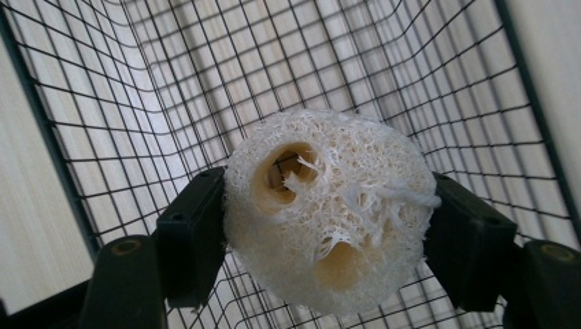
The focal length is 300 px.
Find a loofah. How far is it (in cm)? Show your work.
Position in the image: (332, 200)
Edge pixels: (226, 178), (420, 240)
Span in pixels = sqrt((420 - 226)**2 + (240 - 178)**2) = 204 px
Physical span ~ 5.2 cm
Distance = focal length * physical span / span in pixels = 300 * 5.2 / 204 = 7.6 cm
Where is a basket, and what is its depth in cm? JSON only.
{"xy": [156, 77], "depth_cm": 17.4}
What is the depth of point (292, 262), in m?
0.07
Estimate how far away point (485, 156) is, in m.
0.16
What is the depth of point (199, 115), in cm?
17.3
